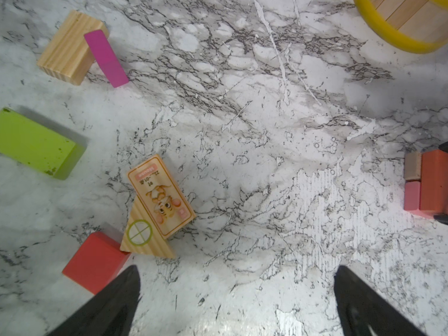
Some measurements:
Query: how far the red cube at pixel column 94, row 261 from gripper fingers
(Unit: m)
Result: 0.114 meters
Query: how far the steamer basket at pixel column 409, row 16 from gripper fingers
(Unit: m)
Result: 0.325 meters
Query: how far the tiger tile at pixel column 160, row 195 from gripper fingers
(Unit: m)
Result: 0.093 meters
Query: how far the magenta slab at pixel column 106, row 58 from gripper fingers
(Unit: m)
Result: 0.181 meters
Query: how far the big tan block at pixel column 67, row 47 from gripper fingers
(Unit: m)
Result: 0.221 meters
Query: how far the lime slab at pixel column 31, row 142 from gripper fingers
(Unit: m)
Result: 0.179 meters
Query: The wooden wedge at pixel column 144, row 237: still ahead of the fingertips after they advance 0.1 meters in the direction they face? Reply YES or NO.
Result: NO
